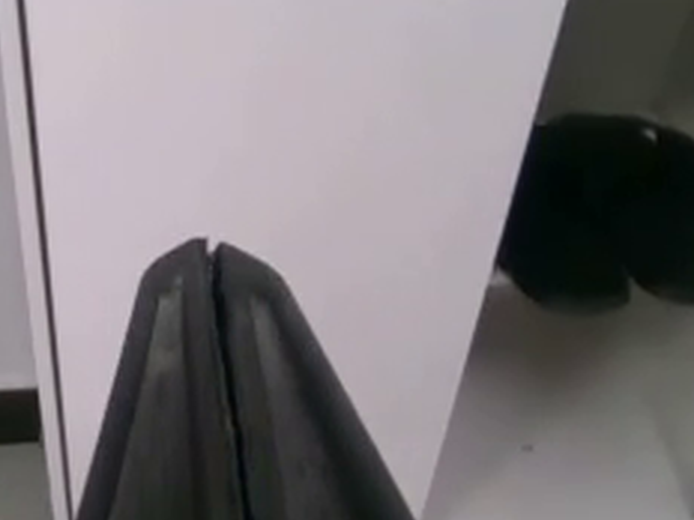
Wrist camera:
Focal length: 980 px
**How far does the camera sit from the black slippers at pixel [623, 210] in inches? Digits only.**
25.3

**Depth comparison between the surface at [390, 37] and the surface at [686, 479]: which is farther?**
surface at [686, 479]

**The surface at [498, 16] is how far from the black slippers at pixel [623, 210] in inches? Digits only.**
9.7

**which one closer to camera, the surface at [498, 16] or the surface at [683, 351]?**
surface at [498, 16]

